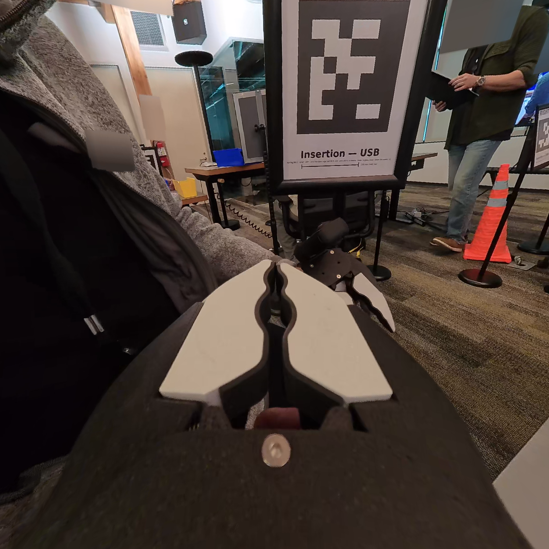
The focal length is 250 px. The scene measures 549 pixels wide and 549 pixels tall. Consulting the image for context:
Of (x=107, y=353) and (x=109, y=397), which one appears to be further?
(x=107, y=353)

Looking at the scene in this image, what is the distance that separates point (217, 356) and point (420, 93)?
1.627 feet

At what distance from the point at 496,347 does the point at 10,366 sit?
168.1 centimetres

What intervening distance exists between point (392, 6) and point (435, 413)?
490 mm

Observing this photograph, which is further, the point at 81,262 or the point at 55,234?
the point at 81,262

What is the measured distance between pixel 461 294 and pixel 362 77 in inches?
68.09

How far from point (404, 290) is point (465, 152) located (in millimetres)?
1287

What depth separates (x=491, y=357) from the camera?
1156 millimetres

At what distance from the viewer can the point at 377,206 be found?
11.122 feet

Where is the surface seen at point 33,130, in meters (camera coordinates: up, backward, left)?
(0.121, -0.210, 0.202)

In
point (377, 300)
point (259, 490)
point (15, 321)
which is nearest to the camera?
point (259, 490)

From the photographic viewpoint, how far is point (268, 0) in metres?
0.320

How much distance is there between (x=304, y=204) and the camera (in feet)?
4.718

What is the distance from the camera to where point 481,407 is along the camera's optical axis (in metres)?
0.956

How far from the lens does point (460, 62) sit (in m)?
3.767

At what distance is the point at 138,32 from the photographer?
373.9cm

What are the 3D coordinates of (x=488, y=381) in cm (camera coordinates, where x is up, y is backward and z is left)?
(-46.2, -104.8, -92.7)

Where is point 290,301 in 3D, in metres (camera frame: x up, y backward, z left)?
(-0.011, -0.097, -0.007)

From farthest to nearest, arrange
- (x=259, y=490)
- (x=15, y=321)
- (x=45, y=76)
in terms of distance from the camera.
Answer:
1. (x=45, y=76)
2. (x=15, y=321)
3. (x=259, y=490)

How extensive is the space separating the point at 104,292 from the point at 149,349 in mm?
242

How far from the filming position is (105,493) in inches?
1.72

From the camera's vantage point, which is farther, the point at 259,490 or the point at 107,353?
the point at 107,353

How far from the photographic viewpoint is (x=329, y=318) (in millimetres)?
89
